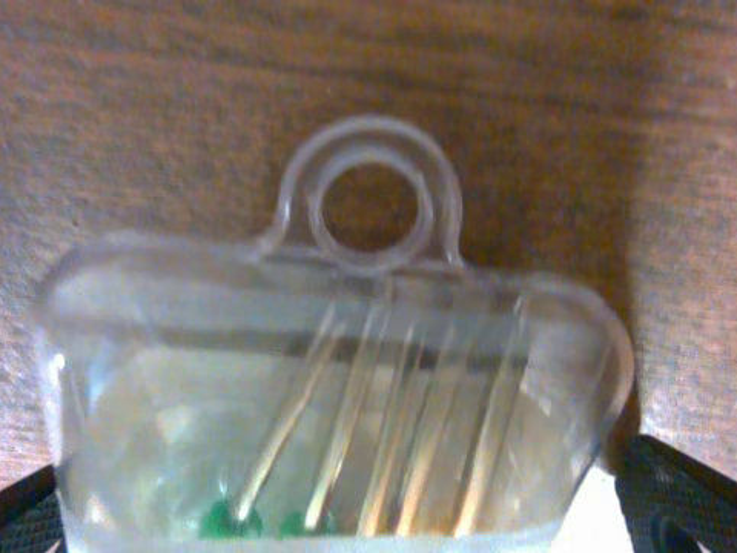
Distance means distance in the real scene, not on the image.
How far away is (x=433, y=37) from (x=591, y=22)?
0.023m

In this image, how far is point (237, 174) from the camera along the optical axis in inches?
3.17

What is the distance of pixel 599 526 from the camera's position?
0.104 meters

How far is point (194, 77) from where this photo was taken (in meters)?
0.076

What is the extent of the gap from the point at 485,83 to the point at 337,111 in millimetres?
23

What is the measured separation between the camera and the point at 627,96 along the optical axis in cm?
7.5

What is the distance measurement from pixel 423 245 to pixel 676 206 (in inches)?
1.66

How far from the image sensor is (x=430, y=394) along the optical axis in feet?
0.284

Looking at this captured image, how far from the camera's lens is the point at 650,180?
7.9 centimetres

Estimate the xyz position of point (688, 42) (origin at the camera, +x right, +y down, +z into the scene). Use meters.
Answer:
(0.047, -0.035, 0.072)

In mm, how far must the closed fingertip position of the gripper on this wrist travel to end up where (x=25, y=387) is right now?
68

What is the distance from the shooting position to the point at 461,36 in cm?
7.3

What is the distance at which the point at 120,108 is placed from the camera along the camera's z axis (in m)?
0.078

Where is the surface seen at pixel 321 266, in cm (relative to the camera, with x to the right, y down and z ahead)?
(-0.8, -0.2, 8.2)

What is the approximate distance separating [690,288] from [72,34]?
0.109 m

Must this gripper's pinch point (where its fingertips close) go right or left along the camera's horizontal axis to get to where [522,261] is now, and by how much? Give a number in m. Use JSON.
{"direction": "right", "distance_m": 0.025}

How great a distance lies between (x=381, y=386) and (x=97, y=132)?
6.2cm

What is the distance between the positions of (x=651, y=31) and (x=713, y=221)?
1.28 inches

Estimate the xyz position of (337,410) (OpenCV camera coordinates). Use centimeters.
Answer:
(-0.5, 2.3, 8.7)

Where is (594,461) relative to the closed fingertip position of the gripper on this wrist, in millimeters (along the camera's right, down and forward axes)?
(44, 2, 3)

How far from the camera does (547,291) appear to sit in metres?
0.085
